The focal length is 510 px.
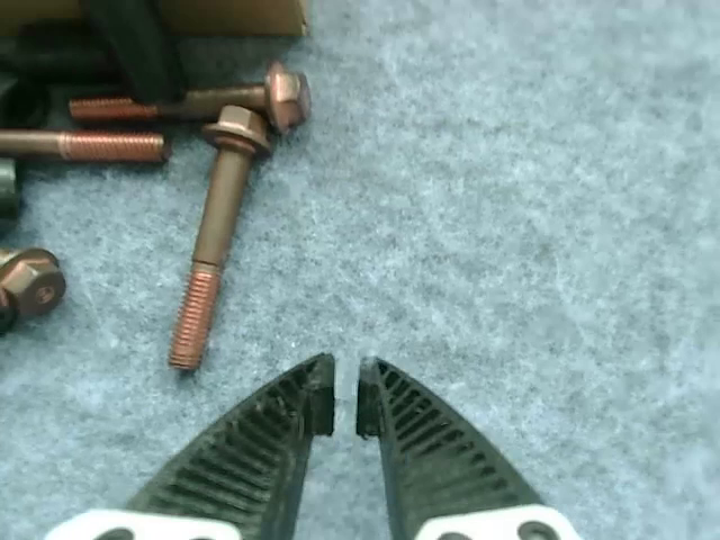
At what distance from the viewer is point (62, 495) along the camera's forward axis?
137 millimetres

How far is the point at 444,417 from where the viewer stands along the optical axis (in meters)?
0.10

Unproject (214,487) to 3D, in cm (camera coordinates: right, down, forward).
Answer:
(-2.6, 3.5, 8.3)

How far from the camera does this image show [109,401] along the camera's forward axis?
0.14 metres

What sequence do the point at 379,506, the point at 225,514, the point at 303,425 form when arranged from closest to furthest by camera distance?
1. the point at 225,514
2. the point at 303,425
3. the point at 379,506

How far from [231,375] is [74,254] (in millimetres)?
60

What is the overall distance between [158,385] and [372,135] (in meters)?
0.10

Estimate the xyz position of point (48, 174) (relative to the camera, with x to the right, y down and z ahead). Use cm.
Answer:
(-10.0, -3.0, 15.7)

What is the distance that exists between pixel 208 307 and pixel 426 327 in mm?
61

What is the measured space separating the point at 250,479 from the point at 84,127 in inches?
5.17

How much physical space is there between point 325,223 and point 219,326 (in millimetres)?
43

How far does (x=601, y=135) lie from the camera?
0.15 m

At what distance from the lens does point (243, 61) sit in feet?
0.54

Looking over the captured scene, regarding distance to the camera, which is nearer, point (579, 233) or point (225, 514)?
point (225, 514)

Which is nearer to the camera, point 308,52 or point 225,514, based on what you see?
point 225,514

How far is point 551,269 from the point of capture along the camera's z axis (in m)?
0.15

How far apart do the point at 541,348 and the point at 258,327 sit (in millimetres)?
80

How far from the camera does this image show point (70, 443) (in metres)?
0.14

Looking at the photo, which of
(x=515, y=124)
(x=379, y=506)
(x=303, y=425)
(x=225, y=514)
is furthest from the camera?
(x=515, y=124)

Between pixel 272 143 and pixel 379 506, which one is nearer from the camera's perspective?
pixel 379 506

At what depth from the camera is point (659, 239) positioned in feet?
0.48

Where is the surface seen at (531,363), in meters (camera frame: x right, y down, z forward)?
(0.044, 0.026, 0.142)

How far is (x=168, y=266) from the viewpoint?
0.15m
